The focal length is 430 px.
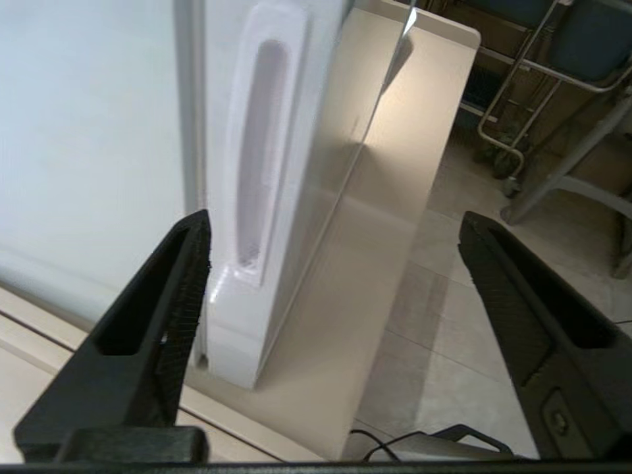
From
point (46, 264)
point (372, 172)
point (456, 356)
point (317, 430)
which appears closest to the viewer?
point (46, 264)

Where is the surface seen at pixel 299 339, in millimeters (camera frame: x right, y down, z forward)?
(-16, 97, 405)

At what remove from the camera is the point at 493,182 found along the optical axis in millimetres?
1964

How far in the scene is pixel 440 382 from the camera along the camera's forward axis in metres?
1.33

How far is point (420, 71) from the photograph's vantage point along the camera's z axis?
78.9cm

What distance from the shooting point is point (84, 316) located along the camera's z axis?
1.187ft

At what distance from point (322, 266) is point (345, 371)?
11.7 centimetres

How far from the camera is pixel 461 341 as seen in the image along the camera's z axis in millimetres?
1455

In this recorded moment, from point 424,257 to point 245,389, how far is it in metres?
1.35

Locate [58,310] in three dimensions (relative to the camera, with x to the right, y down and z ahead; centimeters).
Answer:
(-22.7, 6.5, 36.6)

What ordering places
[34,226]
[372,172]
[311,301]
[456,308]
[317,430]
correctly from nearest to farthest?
[34,226]
[317,430]
[311,301]
[372,172]
[456,308]

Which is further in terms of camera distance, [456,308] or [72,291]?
[456,308]

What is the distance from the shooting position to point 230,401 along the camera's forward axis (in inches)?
14.00

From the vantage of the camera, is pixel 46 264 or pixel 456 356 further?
pixel 456 356

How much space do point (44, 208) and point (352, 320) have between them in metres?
0.28

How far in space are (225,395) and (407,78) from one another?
0.63 m

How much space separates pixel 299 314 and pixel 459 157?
1.75 m

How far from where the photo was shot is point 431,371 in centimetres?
137.3

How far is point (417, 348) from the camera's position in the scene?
141.8cm

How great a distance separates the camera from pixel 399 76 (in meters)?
0.76

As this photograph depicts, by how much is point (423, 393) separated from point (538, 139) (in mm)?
1188

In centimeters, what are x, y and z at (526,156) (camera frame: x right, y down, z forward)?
(88.9, -34.2, 184.0)

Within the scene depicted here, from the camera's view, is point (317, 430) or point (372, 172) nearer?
point (317, 430)
